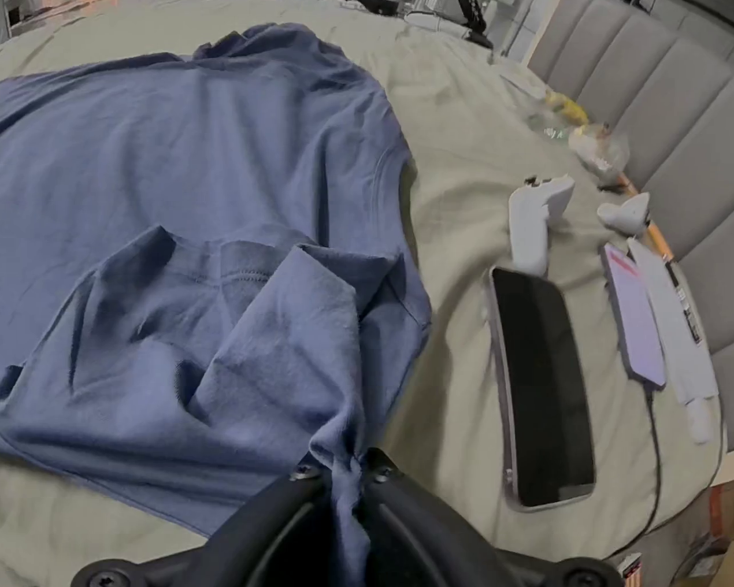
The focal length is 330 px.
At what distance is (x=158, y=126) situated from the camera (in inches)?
9.15

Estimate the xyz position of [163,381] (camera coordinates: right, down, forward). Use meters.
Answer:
(-0.086, 0.037, 0.119)

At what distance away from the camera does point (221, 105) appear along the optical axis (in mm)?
270

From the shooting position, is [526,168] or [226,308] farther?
[526,168]

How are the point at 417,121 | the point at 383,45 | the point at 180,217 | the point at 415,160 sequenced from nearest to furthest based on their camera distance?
the point at 180,217 → the point at 415,160 → the point at 417,121 → the point at 383,45

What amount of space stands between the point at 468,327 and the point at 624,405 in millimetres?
169

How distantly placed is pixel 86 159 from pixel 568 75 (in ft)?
3.237

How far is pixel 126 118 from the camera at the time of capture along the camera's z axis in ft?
0.757

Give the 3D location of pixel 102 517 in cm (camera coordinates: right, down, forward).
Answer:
(-12.1, 10.2, 9.3)

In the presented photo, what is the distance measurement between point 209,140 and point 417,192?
18.0cm

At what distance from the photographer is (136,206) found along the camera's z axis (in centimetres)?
18.4

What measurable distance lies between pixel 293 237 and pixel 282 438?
11.4cm

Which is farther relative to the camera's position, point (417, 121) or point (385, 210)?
point (417, 121)

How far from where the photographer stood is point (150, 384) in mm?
118

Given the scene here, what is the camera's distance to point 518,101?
19.82 inches

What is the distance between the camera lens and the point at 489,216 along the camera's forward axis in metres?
0.276

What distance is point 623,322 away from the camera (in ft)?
0.839

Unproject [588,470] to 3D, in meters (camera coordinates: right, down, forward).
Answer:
(0.151, 0.115, 0.166)

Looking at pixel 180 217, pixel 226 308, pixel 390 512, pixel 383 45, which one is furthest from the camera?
pixel 383 45

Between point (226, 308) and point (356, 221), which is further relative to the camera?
point (356, 221)

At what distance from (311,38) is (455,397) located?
44.2cm

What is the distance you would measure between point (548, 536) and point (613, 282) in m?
0.259

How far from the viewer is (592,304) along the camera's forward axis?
26.0 centimetres
